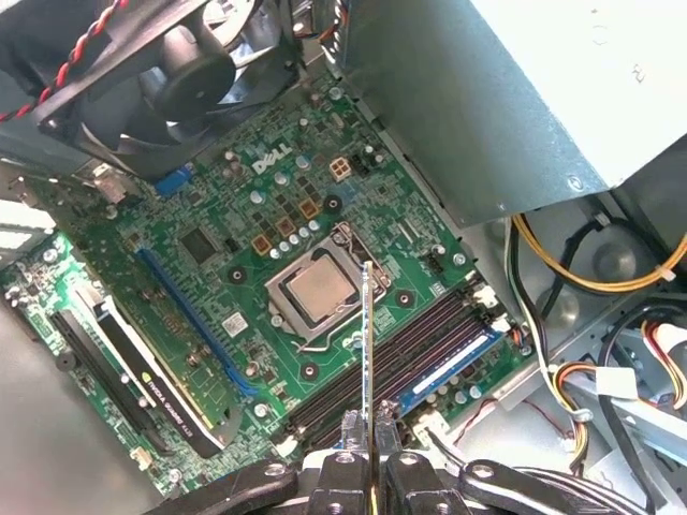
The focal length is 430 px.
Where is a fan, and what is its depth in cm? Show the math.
Location: (204, 75)
Edge pixels: (84, 150), (290, 27)
Apparent span = sqrt((290 - 84)**2 + (150 - 27)**2) = 240 px
Physical span ~ 9.4 cm
Distance from the camera = focal length * physical span / apparent span = 430 * 9.4 / 240 = 16.8 cm
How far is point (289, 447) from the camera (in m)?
0.249
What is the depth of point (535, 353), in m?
0.275
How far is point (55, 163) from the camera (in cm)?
20.6
